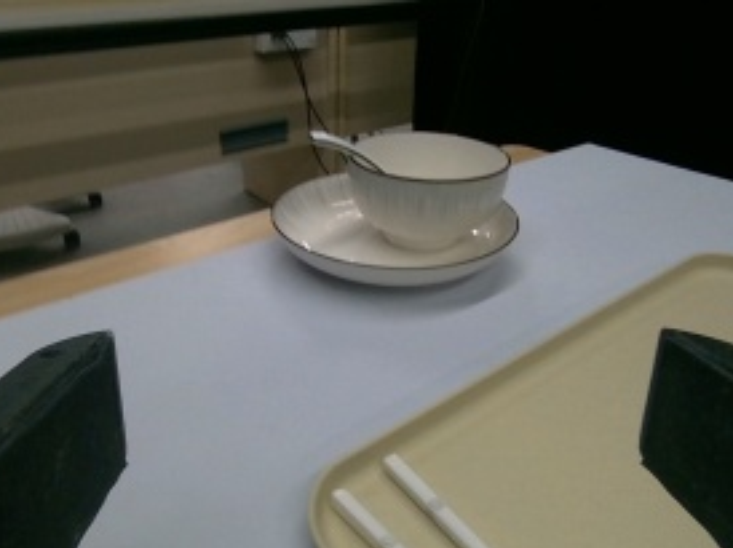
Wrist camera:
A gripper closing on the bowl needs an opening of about 10.3 cm.
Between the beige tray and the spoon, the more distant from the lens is the spoon.
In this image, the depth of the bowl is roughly 36.7 cm.
